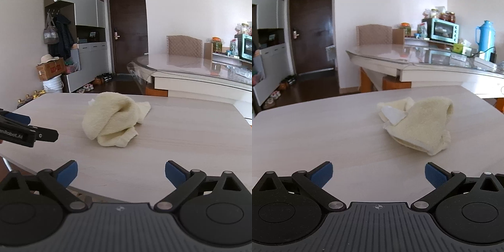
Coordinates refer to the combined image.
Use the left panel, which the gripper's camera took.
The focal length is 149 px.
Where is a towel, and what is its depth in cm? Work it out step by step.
Position in the image: (114, 122)
Endpoints: (102, 146), (125, 95)
Apparent size = √((125 - 102)² + (146 - 95)²) = 56 px
True size ≈ 9.9 cm
Distance = focal length · true size / apparent size = 149 · 9.9 / 56 = 26.3 cm
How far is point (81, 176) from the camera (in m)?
0.21
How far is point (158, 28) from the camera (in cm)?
148.9
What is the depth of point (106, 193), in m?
0.18
